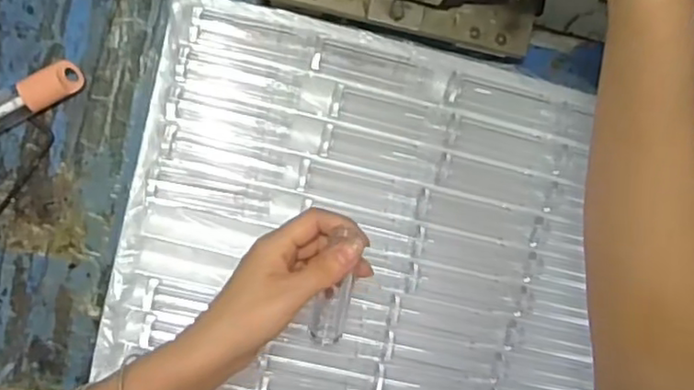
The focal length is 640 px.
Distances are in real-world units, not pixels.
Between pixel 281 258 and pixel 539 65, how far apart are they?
28.5 cm

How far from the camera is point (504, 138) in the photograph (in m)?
0.498

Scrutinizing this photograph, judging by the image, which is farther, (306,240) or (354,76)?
(354,76)

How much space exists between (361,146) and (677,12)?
0.231m

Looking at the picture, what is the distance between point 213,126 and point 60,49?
14.0cm

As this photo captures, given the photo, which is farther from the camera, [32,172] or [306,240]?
[32,172]

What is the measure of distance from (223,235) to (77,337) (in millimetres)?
158

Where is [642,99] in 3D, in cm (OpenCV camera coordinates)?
(14.9, -4.8, 33.3)

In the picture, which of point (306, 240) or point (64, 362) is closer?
point (306, 240)

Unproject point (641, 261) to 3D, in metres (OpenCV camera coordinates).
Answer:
(0.156, 0.036, 0.345)

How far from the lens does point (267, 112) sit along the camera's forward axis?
472mm

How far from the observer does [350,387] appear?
1.645 feet

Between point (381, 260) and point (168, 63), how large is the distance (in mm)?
213

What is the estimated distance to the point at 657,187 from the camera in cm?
33.8

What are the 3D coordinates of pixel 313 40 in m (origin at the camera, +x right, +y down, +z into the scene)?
(-0.025, -0.112, 0.472)

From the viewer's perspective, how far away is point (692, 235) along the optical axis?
341 millimetres

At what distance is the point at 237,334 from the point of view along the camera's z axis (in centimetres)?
37.1

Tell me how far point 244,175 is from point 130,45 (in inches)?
5.48

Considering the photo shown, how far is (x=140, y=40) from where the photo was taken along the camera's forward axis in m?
0.495

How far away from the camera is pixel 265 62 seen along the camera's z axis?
468 millimetres

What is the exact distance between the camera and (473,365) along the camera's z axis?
1.678 feet
